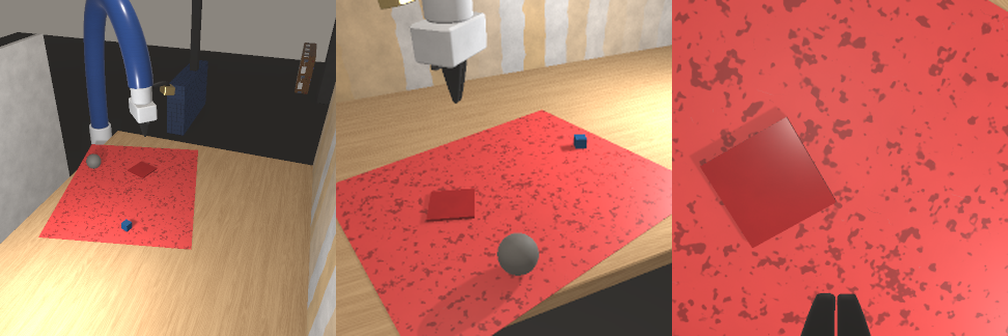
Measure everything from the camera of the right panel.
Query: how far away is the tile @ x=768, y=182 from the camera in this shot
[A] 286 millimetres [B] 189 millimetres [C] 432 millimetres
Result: [A] 286 millimetres
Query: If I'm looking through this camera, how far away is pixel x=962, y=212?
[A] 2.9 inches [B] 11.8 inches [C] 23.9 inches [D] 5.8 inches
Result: [B] 11.8 inches
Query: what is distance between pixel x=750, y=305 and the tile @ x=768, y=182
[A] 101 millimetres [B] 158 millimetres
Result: [A] 101 millimetres
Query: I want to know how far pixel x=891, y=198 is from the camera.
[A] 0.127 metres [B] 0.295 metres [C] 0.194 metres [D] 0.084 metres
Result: [B] 0.295 metres
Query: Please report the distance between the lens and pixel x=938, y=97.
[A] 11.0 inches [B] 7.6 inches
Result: [A] 11.0 inches
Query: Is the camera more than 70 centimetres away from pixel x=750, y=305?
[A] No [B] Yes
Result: [A] No
